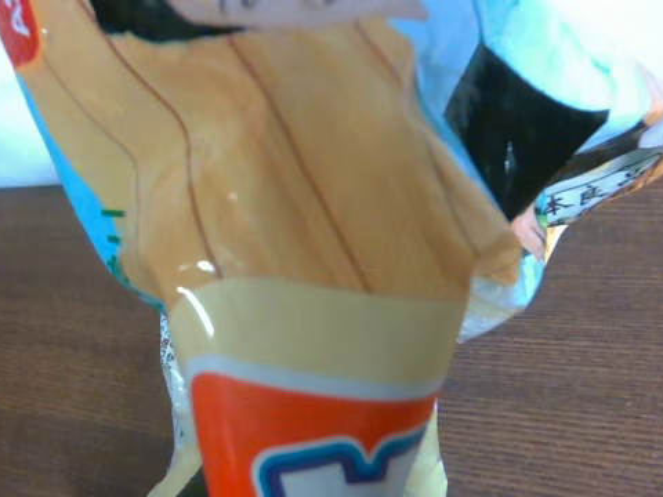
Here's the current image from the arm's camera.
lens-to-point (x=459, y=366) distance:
197 mm.
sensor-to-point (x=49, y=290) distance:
261 mm.
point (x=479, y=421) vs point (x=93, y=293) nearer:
Point (x=479, y=421).
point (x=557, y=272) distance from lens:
207 mm.
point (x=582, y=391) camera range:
184 mm.
